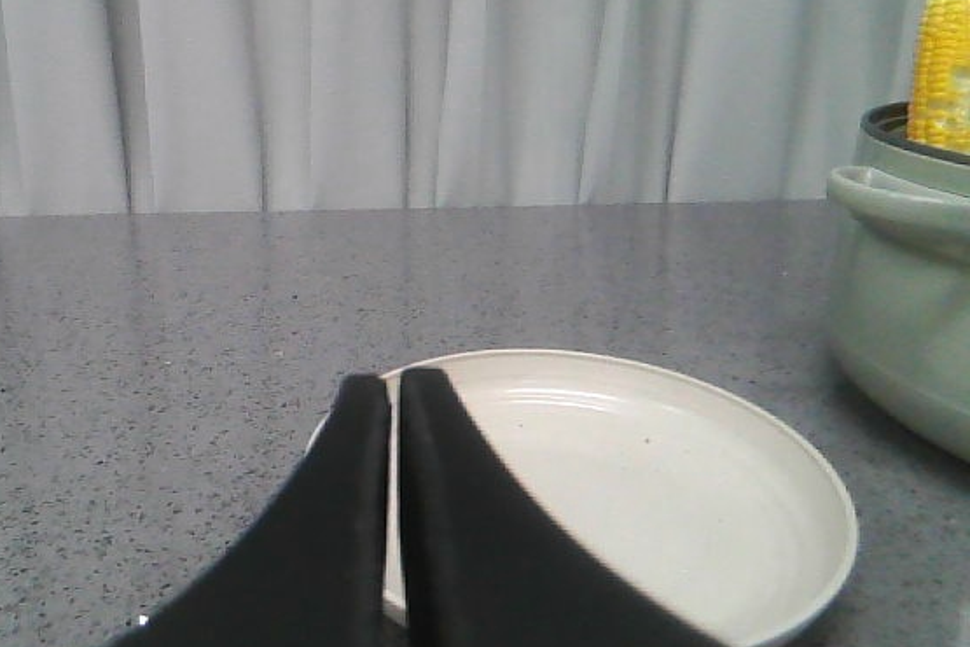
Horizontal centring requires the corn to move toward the left.
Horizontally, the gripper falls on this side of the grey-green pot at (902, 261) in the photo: left
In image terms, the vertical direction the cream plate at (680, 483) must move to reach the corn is up.
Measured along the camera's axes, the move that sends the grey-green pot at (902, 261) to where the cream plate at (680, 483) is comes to 3.7in left, 3.5in down and 0.4in back.
